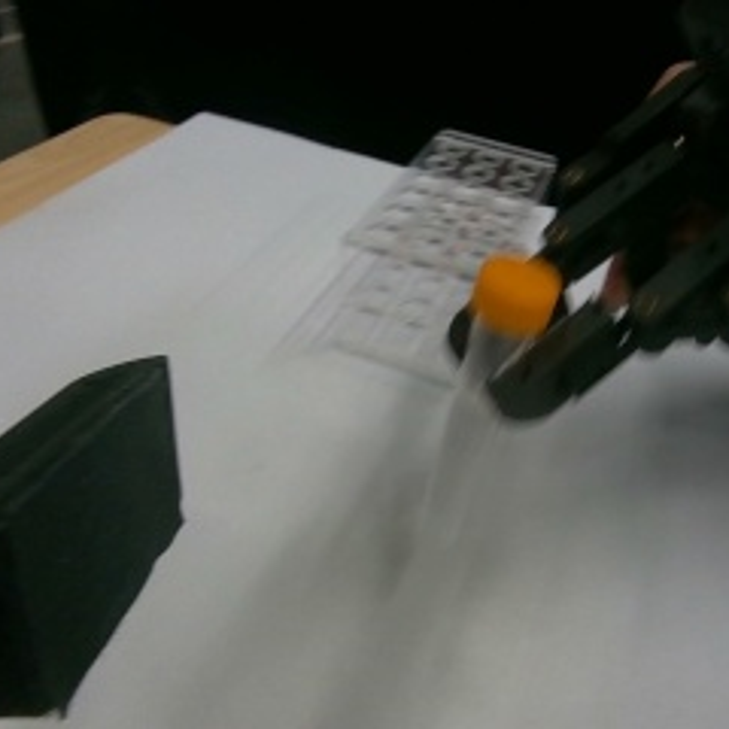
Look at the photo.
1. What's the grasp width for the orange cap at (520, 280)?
2.1 centimetres
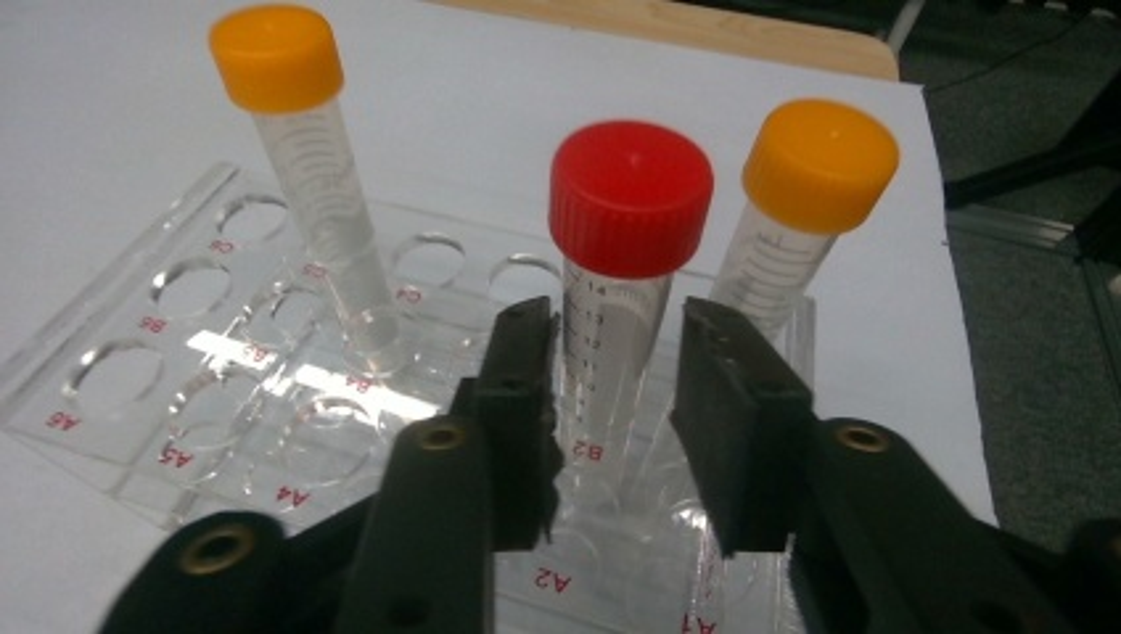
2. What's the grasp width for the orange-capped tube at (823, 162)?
1.7 centimetres
